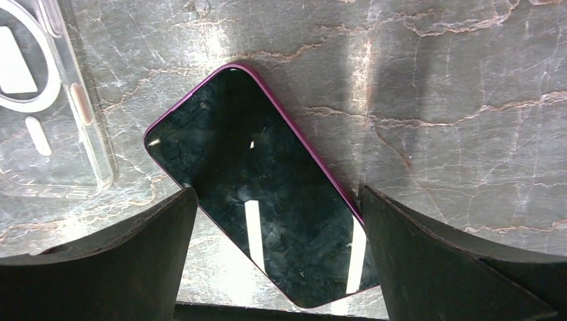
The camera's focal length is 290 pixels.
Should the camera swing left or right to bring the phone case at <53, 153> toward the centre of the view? Left
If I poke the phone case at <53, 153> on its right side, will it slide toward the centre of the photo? No
